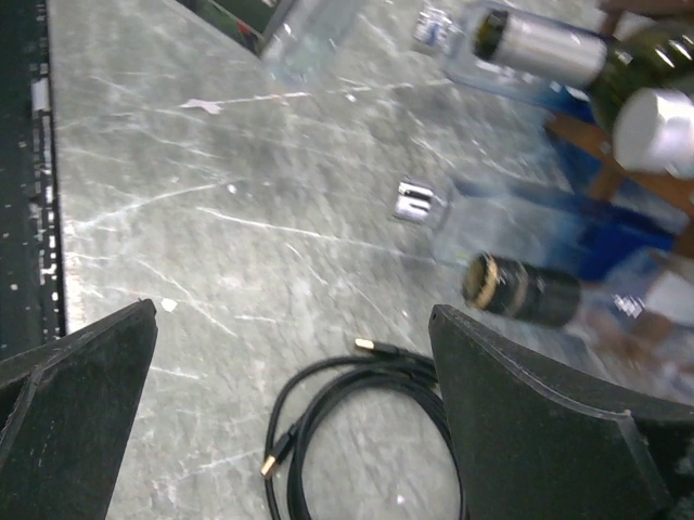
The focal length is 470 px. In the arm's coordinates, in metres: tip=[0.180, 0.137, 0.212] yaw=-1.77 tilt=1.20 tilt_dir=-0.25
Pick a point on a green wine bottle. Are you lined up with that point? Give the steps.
Green wine bottle: pixel (677, 56)
Spot straight below the gripper: (263, 373)
Gap right in the image ≈ 0.220 m
Gap up in the image ≈ 0.162 m
Image right, in the arm's axes = (cos(yaw), sin(yaw)) = (cos(-1.77), sin(-1.77)) = (-0.198, -0.980)
Image up, in the arm's axes = (-sin(yaw), cos(yaw)) = (0.980, -0.198)
Move = gap right × image right + gap up × image up = 0.220 × (-0.198, -0.980) + 0.162 × (0.980, -0.198) = (0.115, -0.248) m
Target = tip + move = (0.180, 0.137) + (0.115, -0.248) = (0.295, -0.111) m
Distance to move = √(0.115² + (-0.248)²) = 0.273 m
Lined up (within 0.02 m)? 0.273 ≥ 0.02, so no
